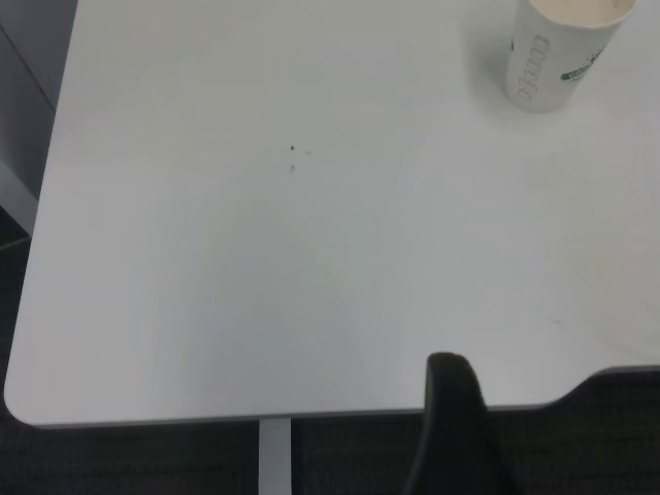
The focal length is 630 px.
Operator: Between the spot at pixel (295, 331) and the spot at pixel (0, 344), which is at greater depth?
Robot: spot at pixel (0, 344)
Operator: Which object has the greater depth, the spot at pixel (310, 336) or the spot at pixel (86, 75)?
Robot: spot at pixel (86, 75)
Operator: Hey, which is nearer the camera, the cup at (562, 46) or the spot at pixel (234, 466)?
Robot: cup at (562, 46)
